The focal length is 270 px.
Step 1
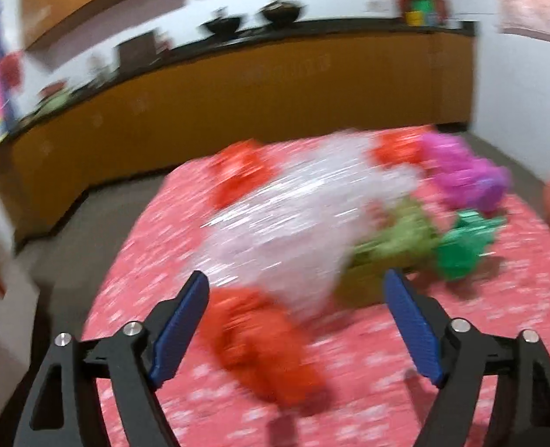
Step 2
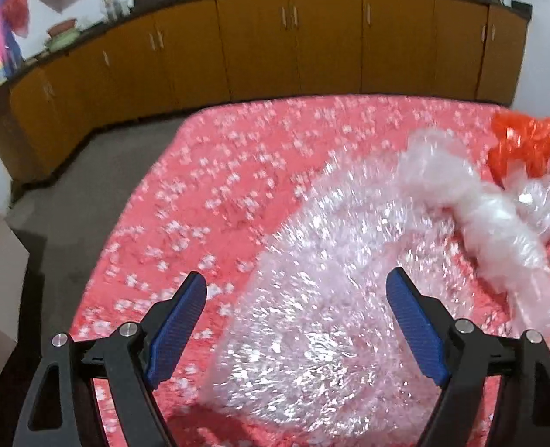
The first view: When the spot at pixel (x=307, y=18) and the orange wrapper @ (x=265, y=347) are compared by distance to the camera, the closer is the orange wrapper @ (x=265, y=347).
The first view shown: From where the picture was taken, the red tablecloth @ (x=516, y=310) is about 157 mm away.
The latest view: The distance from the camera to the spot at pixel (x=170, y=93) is 1415 mm.
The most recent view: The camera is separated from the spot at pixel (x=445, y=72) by 1159 mm.
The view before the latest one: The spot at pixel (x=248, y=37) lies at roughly 1271 mm from the camera.
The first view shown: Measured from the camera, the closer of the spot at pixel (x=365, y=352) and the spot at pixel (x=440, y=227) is the spot at pixel (x=365, y=352).
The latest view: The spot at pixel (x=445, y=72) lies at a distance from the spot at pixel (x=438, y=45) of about 182 mm.
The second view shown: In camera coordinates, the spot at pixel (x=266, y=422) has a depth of 110 mm.
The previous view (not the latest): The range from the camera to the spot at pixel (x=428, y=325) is 71 mm.
